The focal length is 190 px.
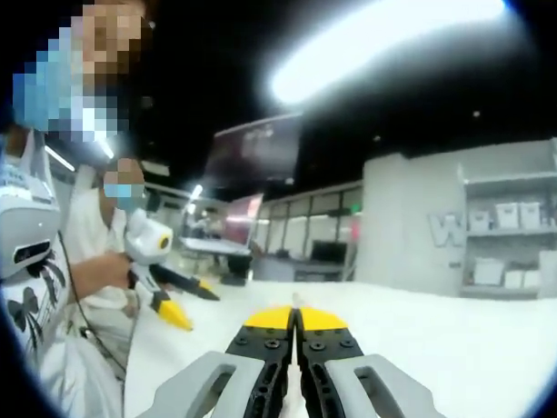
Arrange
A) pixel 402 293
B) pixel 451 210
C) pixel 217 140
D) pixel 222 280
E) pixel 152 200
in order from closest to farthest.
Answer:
pixel 222 280 < pixel 402 293 < pixel 217 140 < pixel 451 210 < pixel 152 200

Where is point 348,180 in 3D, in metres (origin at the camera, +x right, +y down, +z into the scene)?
(1.624, -0.680, 4.260)

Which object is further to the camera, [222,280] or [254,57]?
[254,57]

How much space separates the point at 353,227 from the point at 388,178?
126.9cm

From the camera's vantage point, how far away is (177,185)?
456.0 centimetres

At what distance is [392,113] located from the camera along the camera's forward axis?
2342mm

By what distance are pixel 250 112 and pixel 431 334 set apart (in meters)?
3.00

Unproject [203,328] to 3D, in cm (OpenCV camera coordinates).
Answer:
(-14.3, 21.7, 28.6)

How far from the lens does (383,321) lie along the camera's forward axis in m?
0.42

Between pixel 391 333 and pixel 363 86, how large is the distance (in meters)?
2.76

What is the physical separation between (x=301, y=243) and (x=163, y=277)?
4616mm

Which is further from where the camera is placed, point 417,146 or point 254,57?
point 417,146

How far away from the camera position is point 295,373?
19.5 cm

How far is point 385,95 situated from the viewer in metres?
2.08

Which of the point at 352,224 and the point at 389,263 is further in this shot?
the point at 352,224

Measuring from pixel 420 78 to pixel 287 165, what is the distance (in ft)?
8.19

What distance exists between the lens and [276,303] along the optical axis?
541 millimetres

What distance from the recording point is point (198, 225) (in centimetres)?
464.9

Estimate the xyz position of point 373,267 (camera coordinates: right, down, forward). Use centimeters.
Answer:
(173.2, 106.2, 309.2)

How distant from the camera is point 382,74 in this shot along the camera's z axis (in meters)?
1.76

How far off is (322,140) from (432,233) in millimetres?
2587

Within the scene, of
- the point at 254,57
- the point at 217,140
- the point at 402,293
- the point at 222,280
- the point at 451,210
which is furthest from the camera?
the point at 451,210

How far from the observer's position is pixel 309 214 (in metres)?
4.83
